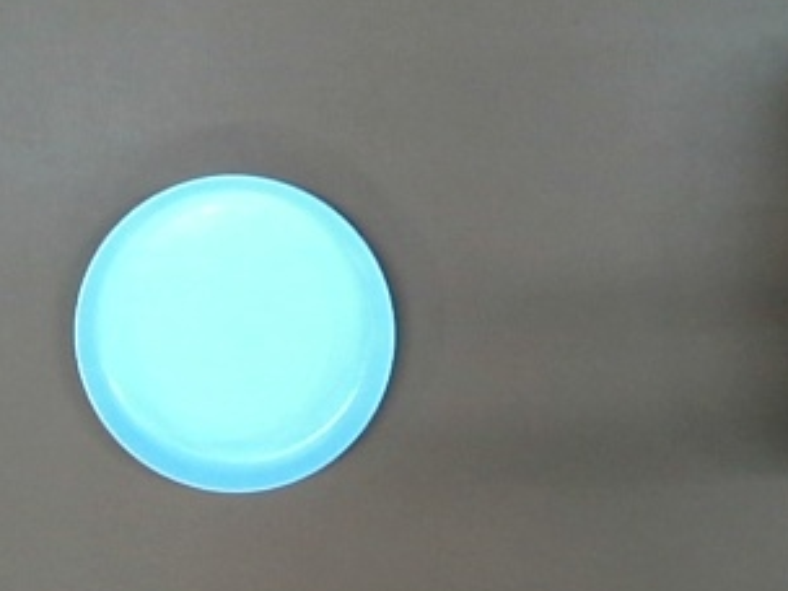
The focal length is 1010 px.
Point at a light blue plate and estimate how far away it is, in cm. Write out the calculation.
Location: (237, 312)
Endpoints: (76, 334), (395, 334)
Size in the image = 395 - 76 = 319 px
Actual size ~ 18.6 cm
Distance from the camera = focal length * actual size / size in the image = 1010 * 18.6 / 319 = 58.9 cm
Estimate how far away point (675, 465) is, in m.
0.608
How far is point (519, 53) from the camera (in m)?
0.572
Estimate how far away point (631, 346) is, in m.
0.598
